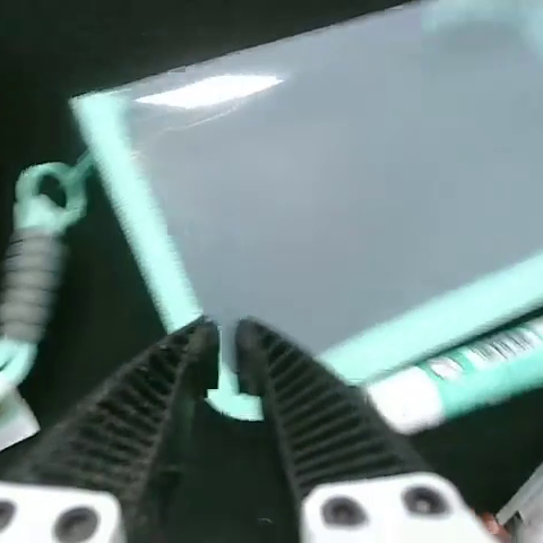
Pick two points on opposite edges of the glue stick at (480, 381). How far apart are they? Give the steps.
Actual size ≈ 2.1 cm
Edges: (468, 345), (489, 404)
Size in the image = √((489 - 468)² + (404 - 345)²) = 63 px
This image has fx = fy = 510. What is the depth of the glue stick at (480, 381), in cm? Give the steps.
Distance from the camera = focal length × actual size / size in the image = 510 × 2.1 / 63 = 17.0 cm
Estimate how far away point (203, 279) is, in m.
0.19
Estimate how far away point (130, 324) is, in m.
0.18
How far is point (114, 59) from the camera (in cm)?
21.1
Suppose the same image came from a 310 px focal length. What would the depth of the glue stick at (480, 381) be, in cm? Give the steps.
Distance from the camera = focal length × actual size / size in the image = 310 × 2.1 / 63 = 10.3 cm
